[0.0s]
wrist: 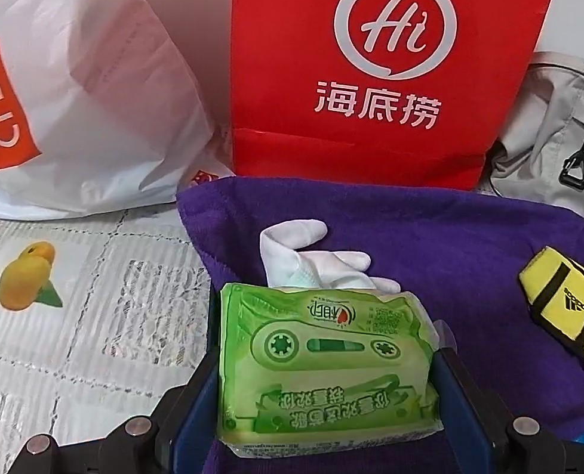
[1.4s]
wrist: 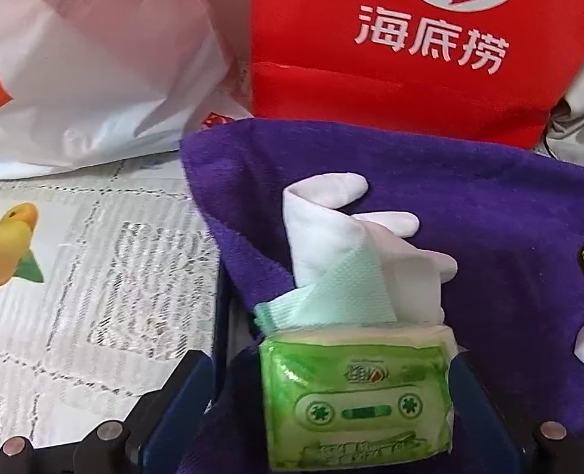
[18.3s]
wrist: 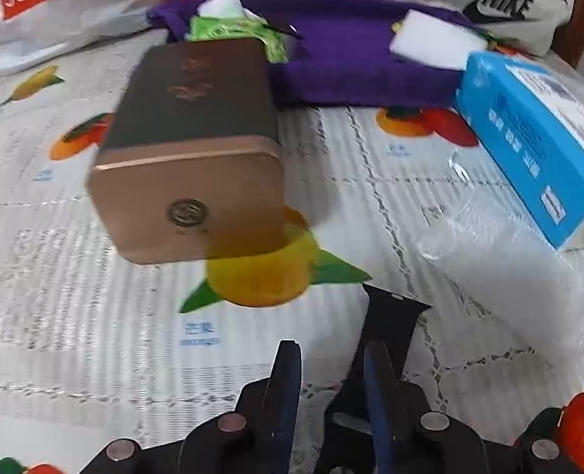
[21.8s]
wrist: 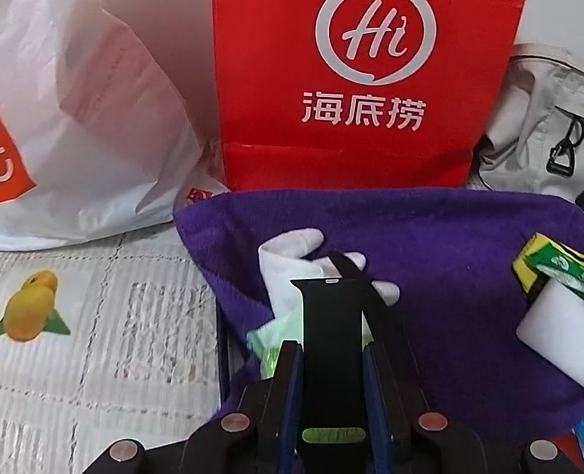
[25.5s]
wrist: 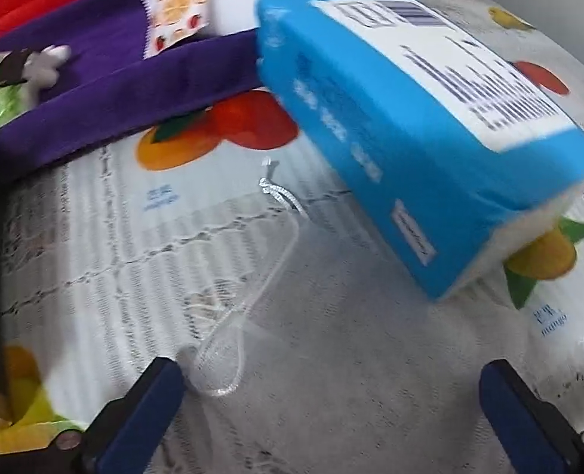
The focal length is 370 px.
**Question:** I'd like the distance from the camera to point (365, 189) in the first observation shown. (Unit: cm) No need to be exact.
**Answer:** It's 28 centimetres away.

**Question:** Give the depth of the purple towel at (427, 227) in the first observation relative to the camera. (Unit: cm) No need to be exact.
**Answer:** Close to 29 centimetres.

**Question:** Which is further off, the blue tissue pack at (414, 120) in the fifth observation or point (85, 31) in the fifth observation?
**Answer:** It's point (85, 31) in the fifth observation.

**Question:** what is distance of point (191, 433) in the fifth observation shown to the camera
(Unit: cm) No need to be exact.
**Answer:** Approximately 10 centimetres.

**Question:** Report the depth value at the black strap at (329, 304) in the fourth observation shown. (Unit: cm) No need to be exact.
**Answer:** Its depth is about 14 centimetres.

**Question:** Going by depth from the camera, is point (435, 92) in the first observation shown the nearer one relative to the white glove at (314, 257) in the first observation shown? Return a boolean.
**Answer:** false

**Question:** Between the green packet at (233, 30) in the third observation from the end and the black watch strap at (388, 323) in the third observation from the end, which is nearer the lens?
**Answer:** I'd say the black watch strap.

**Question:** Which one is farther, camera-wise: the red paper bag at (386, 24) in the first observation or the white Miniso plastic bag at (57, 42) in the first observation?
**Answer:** The red paper bag, by depth.

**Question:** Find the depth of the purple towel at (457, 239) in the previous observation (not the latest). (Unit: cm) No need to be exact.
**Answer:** 30 centimetres from the camera.

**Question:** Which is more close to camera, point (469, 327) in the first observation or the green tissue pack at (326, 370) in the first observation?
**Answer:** The green tissue pack at (326, 370) in the first observation, I think.

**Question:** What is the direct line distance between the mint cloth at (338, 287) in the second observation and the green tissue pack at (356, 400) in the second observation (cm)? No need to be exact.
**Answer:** Just about 4 centimetres.

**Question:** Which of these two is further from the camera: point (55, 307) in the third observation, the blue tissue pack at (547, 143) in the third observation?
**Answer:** The blue tissue pack at (547, 143) in the third observation.

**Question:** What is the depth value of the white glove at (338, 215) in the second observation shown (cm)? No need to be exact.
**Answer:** The depth is 15 centimetres.

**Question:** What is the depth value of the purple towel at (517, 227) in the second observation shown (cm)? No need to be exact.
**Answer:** Its depth is about 22 centimetres.

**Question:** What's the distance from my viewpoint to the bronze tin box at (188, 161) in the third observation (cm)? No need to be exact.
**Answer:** Its depth is about 13 centimetres.

